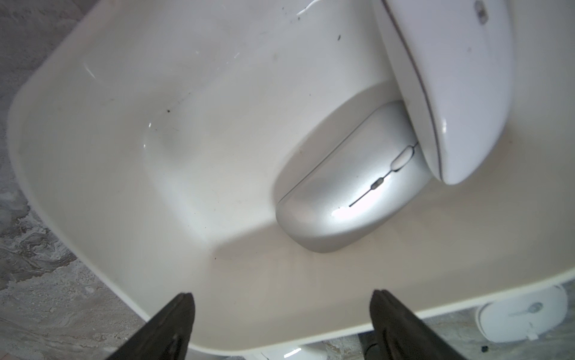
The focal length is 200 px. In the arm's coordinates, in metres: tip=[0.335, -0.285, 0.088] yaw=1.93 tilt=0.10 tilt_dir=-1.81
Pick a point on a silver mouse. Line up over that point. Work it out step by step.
Silver mouse: at (348, 193)
Spot straight below the gripper: (289, 217)
Gap right in the picture ≈ 0.040 m
Gap up in the picture ≈ 0.026 m
Picture right, in the arm's axes = (cos(yaw), sin(yaw)) = (cos(1.93), sin(1.93)) = (-0.352, 0.936)
Picture up, in the arm's axes = (-sin(yaw), cos(yaw)) = (-0.936, -0.352)
Move = gap right · picture right + gap up · picture up = 0.040 · (-0.352, 0.936) + 0.026 · (-0.936, -0.352) = (-0.038, 0.028) m
Target = tip + move = (0.335, -0.285) + (-0.038, 0.028) = (0.297, -0.257) m
Distance to move = √((-0.038)² + 0.028²) = 0.047 m
Lined up to begin with (within 0.02 m)? 0.047 ≥ 0.02, so no
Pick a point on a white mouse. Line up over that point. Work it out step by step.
White mouse: at (451, 78)
Spot straight below the gripper: (289, 217)
Gap right in the picture ≈ 0.072 m
Gap up in the picture ≈ 0.089 m
Picture right, in the arm's axes = (cos(yaw), sin(yaw)) = (cos(1.93), sin(1.93)) = (-0.352, 0.936)
Picture up, in the arm's axes = (-sin(yaw), cos(yaw)) = (-0.936, -0.352)
Move = gap right · picture right + gap up · picture up = 0.072 · (-0.352, 0.936) + 0.089 · (-0.936, -0.352) = (-0.109, 0.036) m
Target = tip + move = (0.335, -0.285) + (-0.109, 0.036) = (0.226, -0.249) m
Distance to move = √((-0.109)² + 0.036²) = 0.115 m
Lined up to begin with (within 0.02 m)? 0.115 ≥ 0.02, so no
